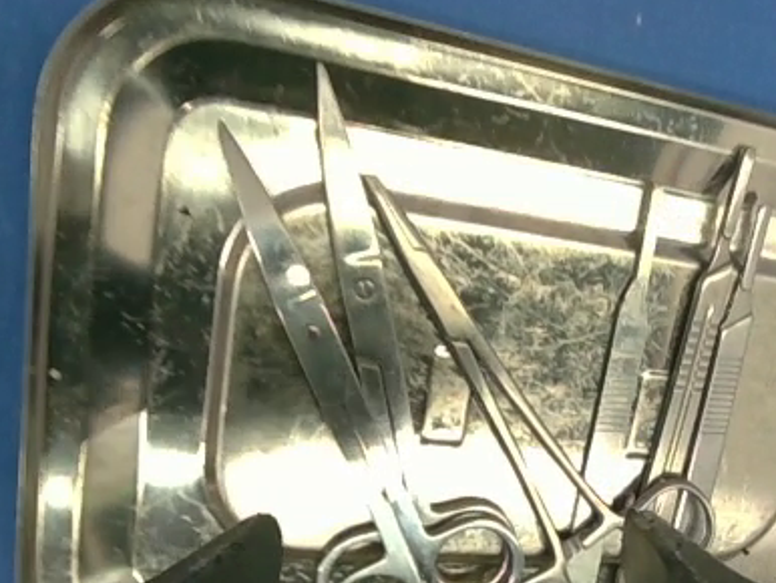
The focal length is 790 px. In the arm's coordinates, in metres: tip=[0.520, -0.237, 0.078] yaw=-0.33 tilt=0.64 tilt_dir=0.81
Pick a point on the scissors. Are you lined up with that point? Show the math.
Scissors: pixel (467, 344)
Spot straight below the gripper: (397, 440)
Gap right in the picture: about 0.018 m
Gap up in the picture: about 0.023 m
Picture right, in the arm's axes = (cos(yaw), sin(yaw)) = (cos(-0.33), sin(-0.33)) = (0.946, -0.324)
Picture up, in the arm's axes = (-sin(yaw), cos(yaw)) = (0.324, 0.946)
Move = gap right * picture right + gap up * picture up = 0.018 * (0.946, -0.324) + 0.023 * (0.324, 0.946) = (0.024, 0.016) m
Goal = tip + move = (0.520, -0.237) + (0.024, 0.016) = (0.544, -0.221) m
Distance to move = sqrt(0.024^2 + 0.016^2) = 0.029 m
Lined up (within 0.02 m)? 0.029 >= 0.02, so no
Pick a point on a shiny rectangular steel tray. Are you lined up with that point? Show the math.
Shiny rectangular steel tray: pixel (175, 425)
Spot straight below the gripper: (397, 440)
Gap right in the picture: about -0.052 m
Gap up in the picture: about 0.009 m
Picture right, in the arm's axes = (cos(yaw), sin(yaw)) = (cos(-0.33), sin(-0.33)) = (0.946, -0.324)
Picture up, in the arm's axes = (-sin(yaw), cos(yaw)) = (0.324, 0.946)
Move = gap right * picture right + gap up * picture up = -0.052 * (0.946, -0.324) + 0.009 * (0.324, 0.946) = (-0.046, 0.025) m
Goal = tip + move = (0.520, -0.237) + (-0.046, 0.025) = (0.474, -0.212) m
Distance to move = sqrt((-0.046)^2 + 0.025^2) = 0.052 m
Lined up (within 0.02 m)? 0.052 >= 0.02, so no
